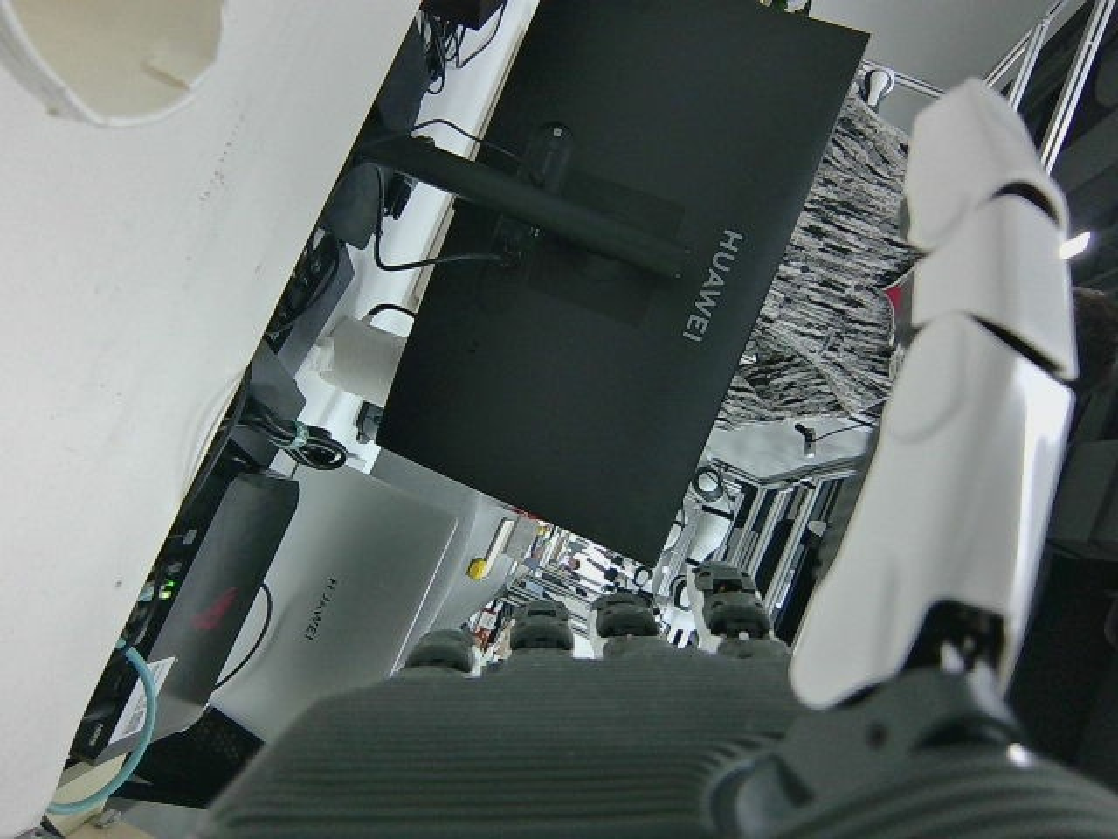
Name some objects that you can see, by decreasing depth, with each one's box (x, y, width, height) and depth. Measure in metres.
silver laptop: [211, 468, 266, 273]; 0.907 m
white paper roll: [316, 318, 89, 89]; 0.903 m
black cable: [421, 12, 26, 82]; 0.807 m
black computer monitor: [377, 0, 489, 563]; 0.765 m
black cable: [241, 399, 107, 71]; 0.759 m
teal cable: [47, 640, 110, 175]; 0.643 m
black cable: [180, 367, 72, 143]; 0.576 m

